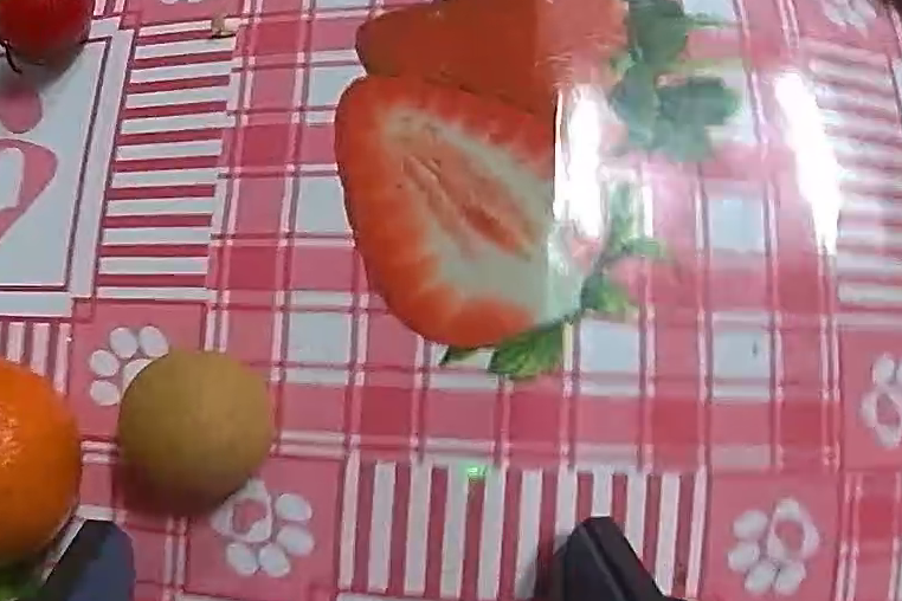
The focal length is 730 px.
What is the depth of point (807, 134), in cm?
12.7
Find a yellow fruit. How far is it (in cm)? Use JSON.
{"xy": [195, 415], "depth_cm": 11.5}
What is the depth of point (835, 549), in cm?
11.5
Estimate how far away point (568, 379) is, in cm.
12.7
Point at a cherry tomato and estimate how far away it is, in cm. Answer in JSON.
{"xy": [44, 10], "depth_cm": 14.0}
